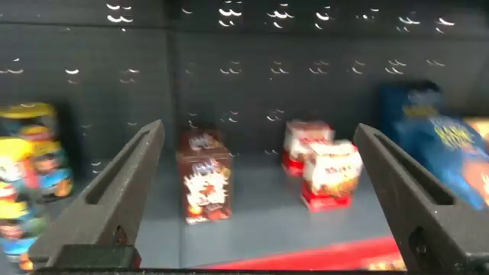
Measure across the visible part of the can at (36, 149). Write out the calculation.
Physical size ≈ 19.4 cm
Edges: (24, 104), (51, 199)
Size in pixels = sqrt((51 - 24)^2 + (199 - 104)^2) = 99 px
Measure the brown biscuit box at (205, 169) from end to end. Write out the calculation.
Physical size ≈ 17.9 cm
Edges: (201, 130), (211, 220)
Size in pixels = sqrt((211 - 201)^2 + (220 - 130)^2) = 91 px
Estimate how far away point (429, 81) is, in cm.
64.8
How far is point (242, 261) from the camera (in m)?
0.405
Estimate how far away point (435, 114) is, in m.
0.612
